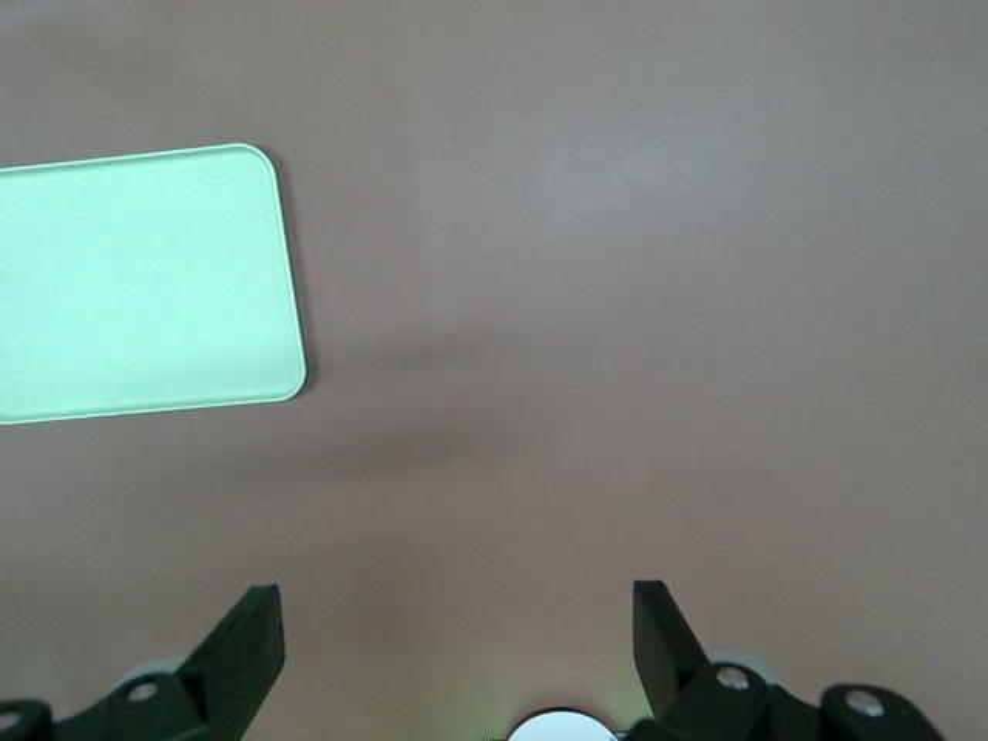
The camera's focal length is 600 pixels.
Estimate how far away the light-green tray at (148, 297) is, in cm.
62.8
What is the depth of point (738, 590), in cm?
68.1
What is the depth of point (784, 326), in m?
0.619
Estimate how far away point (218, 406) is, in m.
0.657
